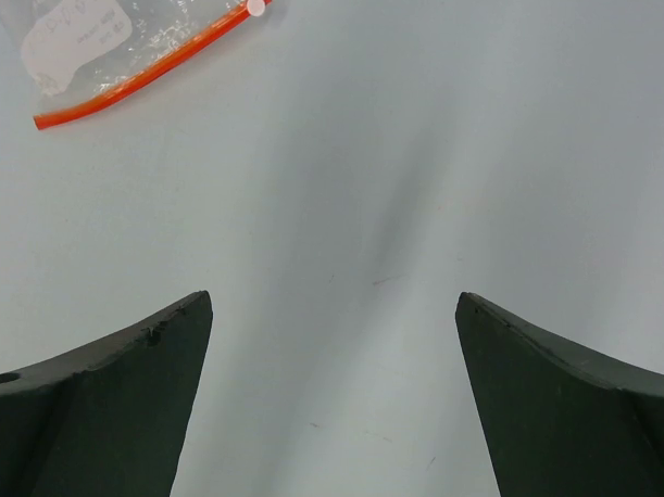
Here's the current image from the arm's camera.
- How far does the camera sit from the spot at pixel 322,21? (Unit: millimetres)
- Approximately 407 millimetres
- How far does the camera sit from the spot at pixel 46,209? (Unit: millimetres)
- Approximately 412 millimetres
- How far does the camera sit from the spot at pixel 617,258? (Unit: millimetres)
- Approximately 353 millimetres
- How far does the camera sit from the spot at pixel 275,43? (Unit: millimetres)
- Approximately 409 millimetres
